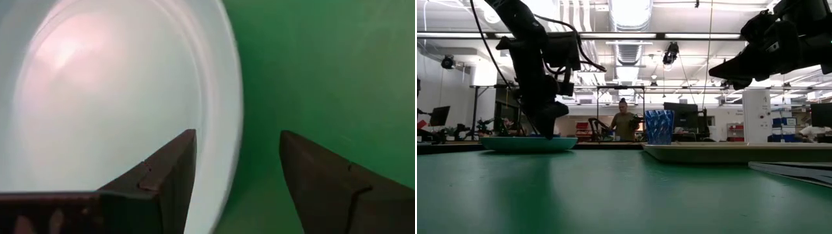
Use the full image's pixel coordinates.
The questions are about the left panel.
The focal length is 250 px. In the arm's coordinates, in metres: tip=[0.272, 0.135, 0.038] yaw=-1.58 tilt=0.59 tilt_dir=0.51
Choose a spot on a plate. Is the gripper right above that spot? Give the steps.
Plate: at (106, 79)
Where the gripper would land: (256, 138)
Error right in the image ≈ -0.106 m
Error up in the image ≈ 0.043 m
Image right, in the arm's axes = (cos(yaw), sin(yaw)) = (cos(-1.58), sin(-1.58)) = (-0.009, -1.000)
Image up, in the arm's axes = (-sin(yaw), cos(yaw)) = (1.000, -0.009)
Move = error right × image right + error up × image up = -0.106 × (-0.009, -1.000) + 0.043 × (1.000, -0.009) = (0.044, 0.106) m
Goal = tip + move = (0.272, 0.135) + (0.044, 0.106) = (0.316, 0.241) m
Length of the move = √(0.044² + 0.106²) = 0.115 m
Lined up (within 0.02 m)? 0.115 ≥ 0.02, so no
